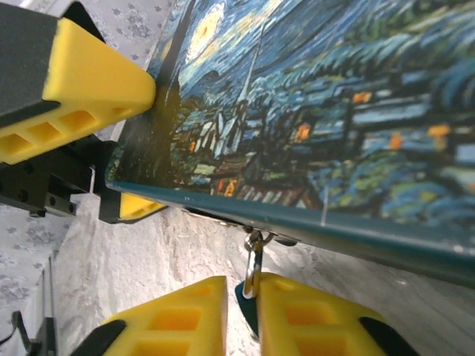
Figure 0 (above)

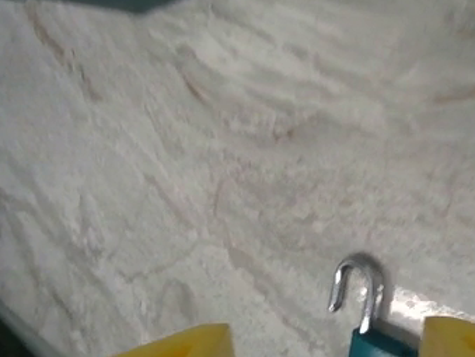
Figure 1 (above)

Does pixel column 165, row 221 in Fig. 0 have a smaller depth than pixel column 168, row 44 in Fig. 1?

Yes

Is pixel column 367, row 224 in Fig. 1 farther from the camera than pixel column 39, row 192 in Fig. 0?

Yes

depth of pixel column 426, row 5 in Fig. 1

170 mm

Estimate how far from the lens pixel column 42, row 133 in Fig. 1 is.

380 mm

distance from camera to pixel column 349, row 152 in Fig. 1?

197 mm

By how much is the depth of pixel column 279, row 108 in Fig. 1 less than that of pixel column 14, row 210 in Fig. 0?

310 mm

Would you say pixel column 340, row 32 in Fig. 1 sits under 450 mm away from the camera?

Yes

